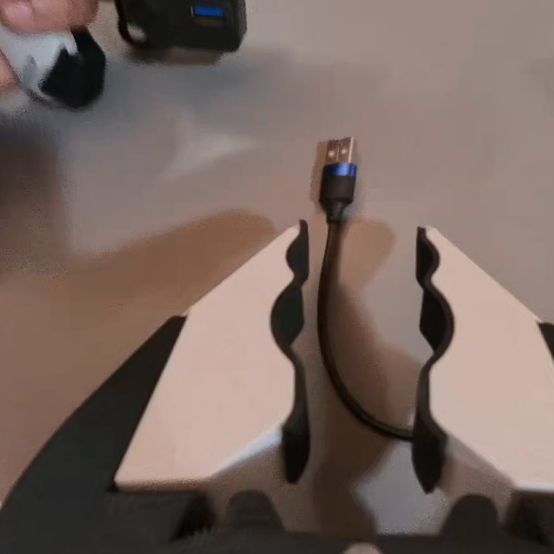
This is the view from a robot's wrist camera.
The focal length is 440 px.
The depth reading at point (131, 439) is seven centimetres.
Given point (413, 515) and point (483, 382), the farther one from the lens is point (413, 515).
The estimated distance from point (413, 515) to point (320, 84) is seventeen centimetres.
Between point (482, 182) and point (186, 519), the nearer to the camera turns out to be point (186, 519).
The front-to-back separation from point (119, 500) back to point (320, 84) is thirteen centimetres.
